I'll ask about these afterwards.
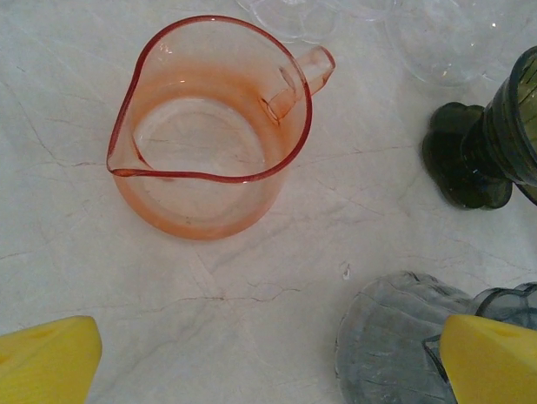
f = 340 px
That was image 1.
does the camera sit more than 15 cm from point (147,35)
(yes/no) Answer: Yes
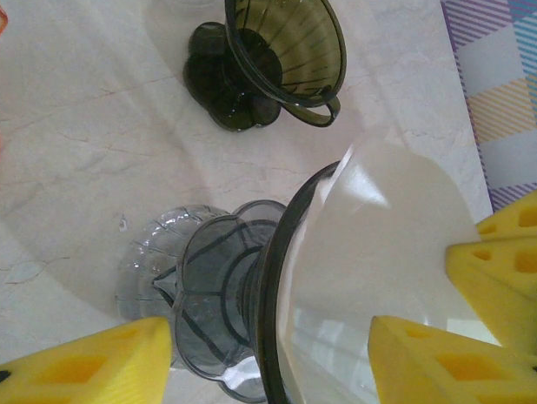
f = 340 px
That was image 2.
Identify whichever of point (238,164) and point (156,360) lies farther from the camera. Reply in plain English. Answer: When point (238,164) and point (156,360) are compared by camera distance, the farther is point (238,164).
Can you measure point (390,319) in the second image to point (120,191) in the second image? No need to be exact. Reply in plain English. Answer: From point (390,319) in the second image to point (120,191) in the second image it is 20 cm.
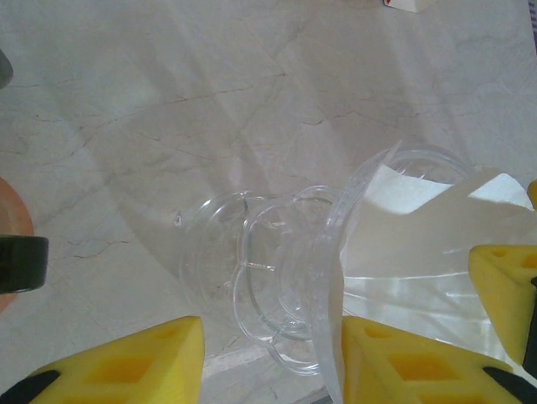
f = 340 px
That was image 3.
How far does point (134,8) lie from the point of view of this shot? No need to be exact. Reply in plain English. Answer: In this image, the depth of point (134,8) is roughly 25 cm.
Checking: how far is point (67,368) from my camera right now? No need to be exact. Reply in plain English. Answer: The distance between the lens and point (67,368) is 6 cm.
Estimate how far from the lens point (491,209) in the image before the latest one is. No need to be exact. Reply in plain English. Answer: From where the picture was taken, point (491,209) in the image before the latest one is about 59 cm away.
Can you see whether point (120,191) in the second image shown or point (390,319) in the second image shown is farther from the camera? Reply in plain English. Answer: Given point (120,191) in the second image shown and point (390,319) in the second image shown, the farther one from the lens is point (120,191) in the second image shown.
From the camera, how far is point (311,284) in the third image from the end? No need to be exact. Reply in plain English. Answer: Looking through the camera, point (311,284) in the third image from the end is about 23 cm away.
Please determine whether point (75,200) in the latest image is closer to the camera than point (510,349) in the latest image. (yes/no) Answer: No
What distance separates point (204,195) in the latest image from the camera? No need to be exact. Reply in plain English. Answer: Relative to the camera, point (204,195) in the latest image sits at a depth of 26 cm.
